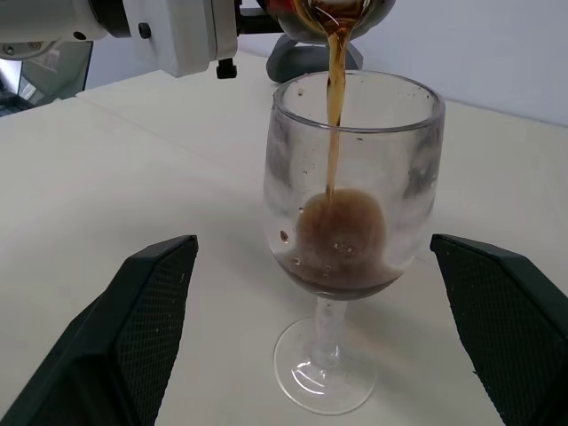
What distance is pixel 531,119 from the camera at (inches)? Roughly 19.7 in
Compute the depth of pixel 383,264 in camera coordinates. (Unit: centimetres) Roughly 14.0 cm
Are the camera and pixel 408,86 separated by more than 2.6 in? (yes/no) Yes
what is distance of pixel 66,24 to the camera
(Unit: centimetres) Roughly 17.7 cm
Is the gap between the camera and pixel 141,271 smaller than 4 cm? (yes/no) No
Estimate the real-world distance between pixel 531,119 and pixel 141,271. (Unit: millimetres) Roughly 602 mm
